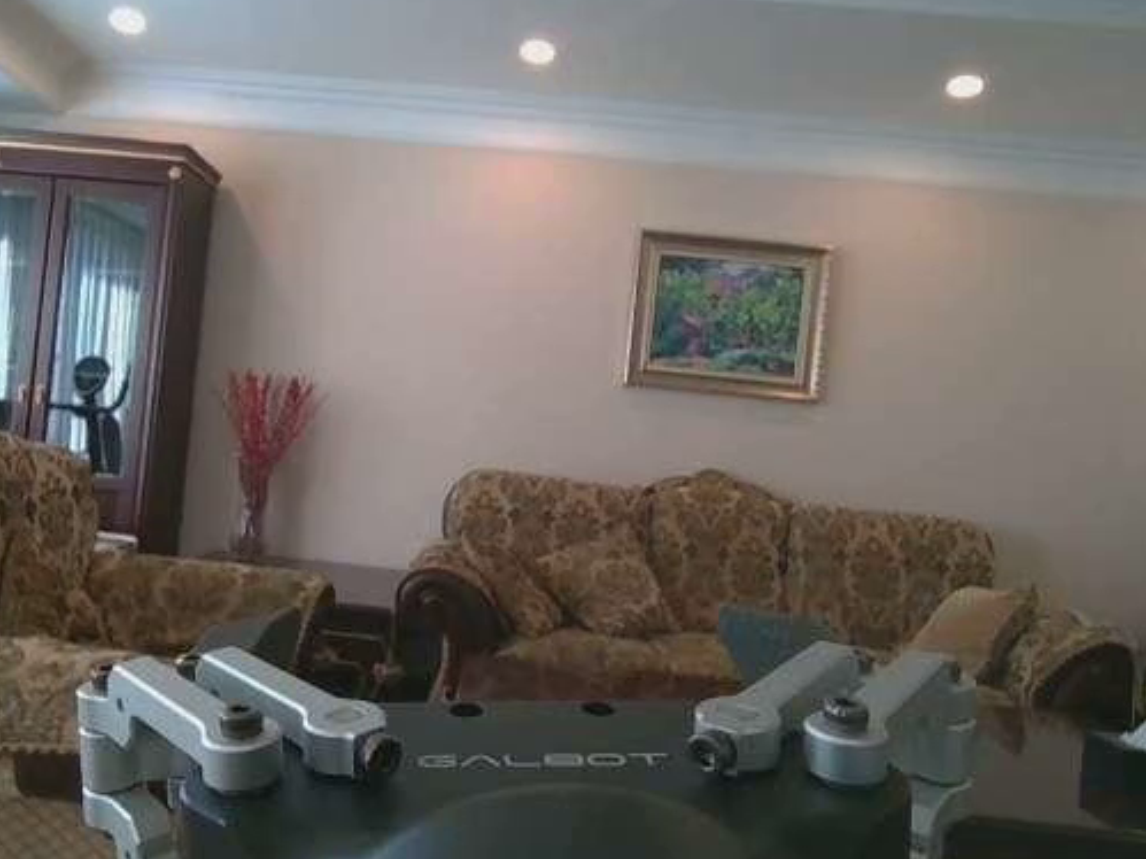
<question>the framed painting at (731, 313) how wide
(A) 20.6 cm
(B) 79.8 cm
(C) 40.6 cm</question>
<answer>(B) 79.8 cm</answer>
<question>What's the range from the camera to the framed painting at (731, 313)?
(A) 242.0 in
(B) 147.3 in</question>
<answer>(B) 147.3 in</answer>
